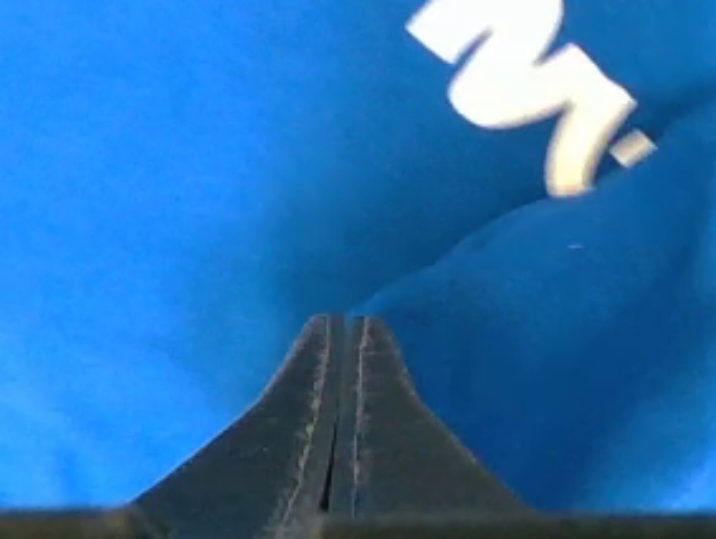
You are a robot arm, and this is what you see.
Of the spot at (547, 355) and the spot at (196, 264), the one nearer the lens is the spot at (547, 355).
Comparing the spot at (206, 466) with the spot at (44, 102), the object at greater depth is the spot at (44, 102).
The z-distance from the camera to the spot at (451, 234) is 7.9 in.
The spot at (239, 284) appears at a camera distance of 8.7 in.
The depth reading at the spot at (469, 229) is 7.8 in.
